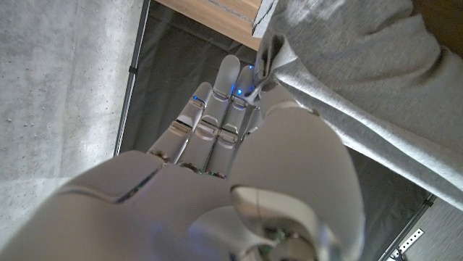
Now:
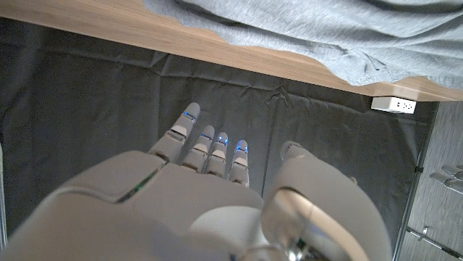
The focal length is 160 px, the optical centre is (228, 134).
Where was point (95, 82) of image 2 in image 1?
[193, 51]
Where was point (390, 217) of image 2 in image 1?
[383, 231]
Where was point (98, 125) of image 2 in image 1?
[186, 79]
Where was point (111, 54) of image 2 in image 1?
[207, 35]
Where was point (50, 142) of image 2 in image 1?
[159, 81]
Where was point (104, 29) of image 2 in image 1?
[211, 22]
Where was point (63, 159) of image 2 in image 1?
[162, 94]
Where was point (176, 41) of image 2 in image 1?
[251, 39]
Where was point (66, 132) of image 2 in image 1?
[169, 78]
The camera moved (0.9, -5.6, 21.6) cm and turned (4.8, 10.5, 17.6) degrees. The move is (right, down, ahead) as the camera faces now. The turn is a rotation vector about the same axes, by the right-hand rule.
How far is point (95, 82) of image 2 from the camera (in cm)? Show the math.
Same point in image 1: (193, 51)
Lens distortion: small, but non-square pixels can throw off triangulation
Estimated depth ≈ 43.5 cm
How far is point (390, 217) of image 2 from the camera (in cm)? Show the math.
Same point in image 1: (383, 231)
Lens distortion: small, but non-square pixels can throw off triangulation
Estimated depth ≈ 78.6 cm
